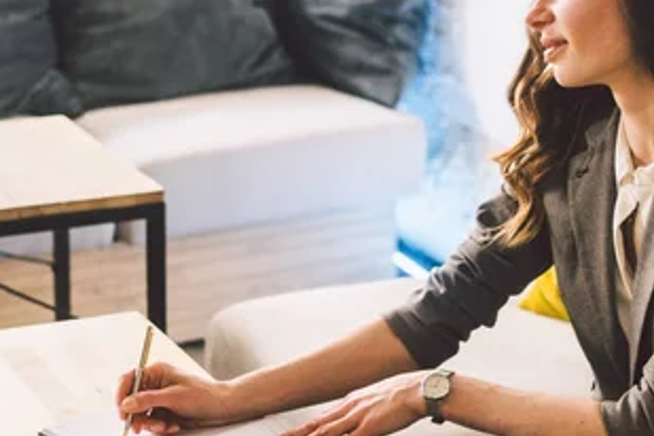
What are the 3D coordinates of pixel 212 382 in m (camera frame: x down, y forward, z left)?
(0.17, 1.81, 0.12)

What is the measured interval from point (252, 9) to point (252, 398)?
2.10 metres

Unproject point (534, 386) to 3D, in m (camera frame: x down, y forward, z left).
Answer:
(0.23, 2.29, -0.28)

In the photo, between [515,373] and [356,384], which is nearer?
[356,384]

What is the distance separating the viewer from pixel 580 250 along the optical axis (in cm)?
183

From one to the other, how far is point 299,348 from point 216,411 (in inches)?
25.4

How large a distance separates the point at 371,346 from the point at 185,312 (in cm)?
156

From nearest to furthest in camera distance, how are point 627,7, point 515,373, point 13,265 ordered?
point 627,7
point 515,373
point 13,265

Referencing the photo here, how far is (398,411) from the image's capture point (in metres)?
1.73

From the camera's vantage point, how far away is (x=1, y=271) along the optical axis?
128 inches

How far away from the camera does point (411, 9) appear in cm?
371

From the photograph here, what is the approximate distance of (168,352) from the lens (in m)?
1.97

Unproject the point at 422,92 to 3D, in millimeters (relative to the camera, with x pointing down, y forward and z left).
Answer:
(-288, 3880, -218)

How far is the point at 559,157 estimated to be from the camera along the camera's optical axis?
6.17 feet

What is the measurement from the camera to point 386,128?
3561mm

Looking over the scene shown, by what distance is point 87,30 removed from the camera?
12.0 ft

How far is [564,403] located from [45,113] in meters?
2.09

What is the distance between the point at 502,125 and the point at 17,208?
134 cm

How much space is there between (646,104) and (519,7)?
176 centimetres

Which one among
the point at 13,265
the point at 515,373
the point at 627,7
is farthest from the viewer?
the point at 13,265

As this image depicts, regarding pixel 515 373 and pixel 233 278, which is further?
pixel 233 278

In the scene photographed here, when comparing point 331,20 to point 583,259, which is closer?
point 583,259

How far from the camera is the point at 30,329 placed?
6.83ft
